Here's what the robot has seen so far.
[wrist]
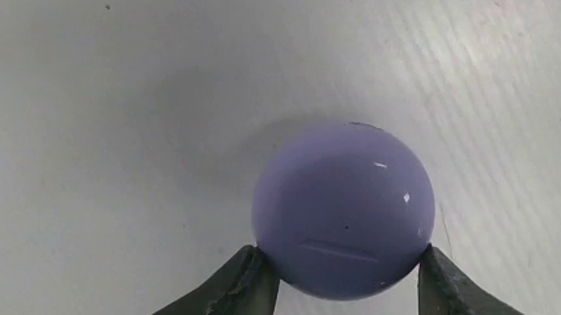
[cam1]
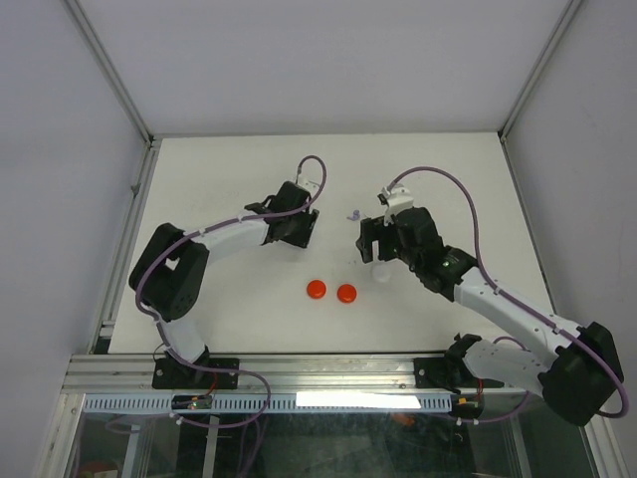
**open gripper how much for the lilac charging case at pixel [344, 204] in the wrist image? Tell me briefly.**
Roughly 47 millimetres.

